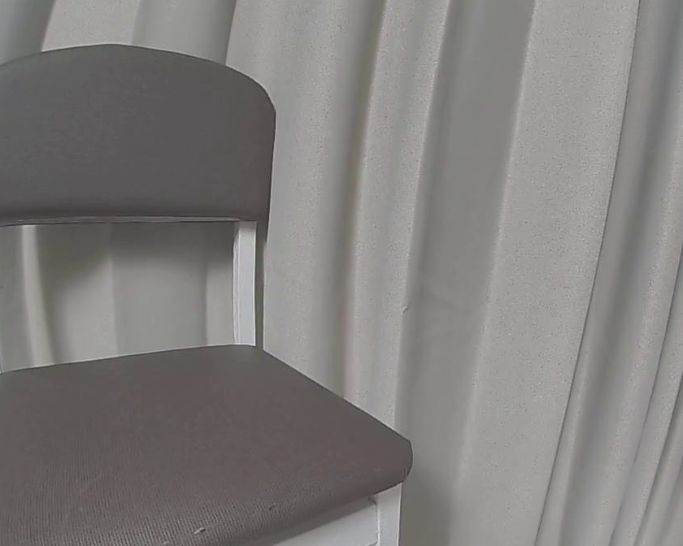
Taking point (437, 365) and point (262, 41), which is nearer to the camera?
point (437, 365)

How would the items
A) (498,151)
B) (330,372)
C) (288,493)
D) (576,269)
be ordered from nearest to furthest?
(288,493)
(576,269)
(498,151)
(330,372)

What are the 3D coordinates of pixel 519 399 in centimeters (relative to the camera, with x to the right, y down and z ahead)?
(22.4, 16.3, 49.4)

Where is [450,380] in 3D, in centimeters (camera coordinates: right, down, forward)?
(13.5, 13.7, 51.7)

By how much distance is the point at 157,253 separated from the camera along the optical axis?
606 mm

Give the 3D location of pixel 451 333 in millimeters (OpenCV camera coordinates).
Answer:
(132, 73, 501)

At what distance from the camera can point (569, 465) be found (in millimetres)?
544

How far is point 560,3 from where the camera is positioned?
18.15 inches

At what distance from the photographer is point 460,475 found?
1.829ft

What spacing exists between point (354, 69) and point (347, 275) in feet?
0.836

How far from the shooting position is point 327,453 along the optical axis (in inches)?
11.97

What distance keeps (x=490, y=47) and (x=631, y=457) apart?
0.583 m

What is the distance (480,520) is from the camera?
1.744 feet

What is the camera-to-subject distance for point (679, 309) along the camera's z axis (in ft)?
1.386

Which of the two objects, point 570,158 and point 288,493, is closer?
point 288,493

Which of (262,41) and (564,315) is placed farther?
(262,41)

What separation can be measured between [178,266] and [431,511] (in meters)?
0.499

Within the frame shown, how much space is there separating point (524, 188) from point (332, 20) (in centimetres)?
31.5

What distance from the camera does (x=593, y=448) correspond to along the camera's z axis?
0.502m

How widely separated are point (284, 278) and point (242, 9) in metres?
0.401

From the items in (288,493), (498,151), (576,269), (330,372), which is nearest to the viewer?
(288,493)

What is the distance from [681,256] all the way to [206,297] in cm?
67.9

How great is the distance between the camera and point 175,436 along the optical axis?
32.7 cm
